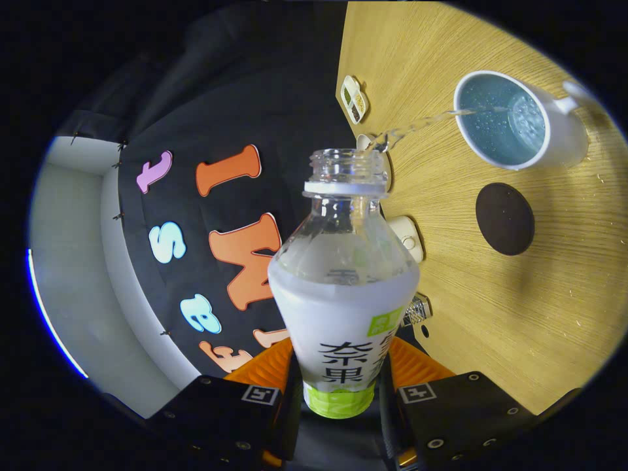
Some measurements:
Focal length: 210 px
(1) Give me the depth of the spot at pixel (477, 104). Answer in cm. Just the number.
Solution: 10
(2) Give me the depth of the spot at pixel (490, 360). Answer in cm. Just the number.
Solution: 22
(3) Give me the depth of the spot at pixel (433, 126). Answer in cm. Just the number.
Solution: 25
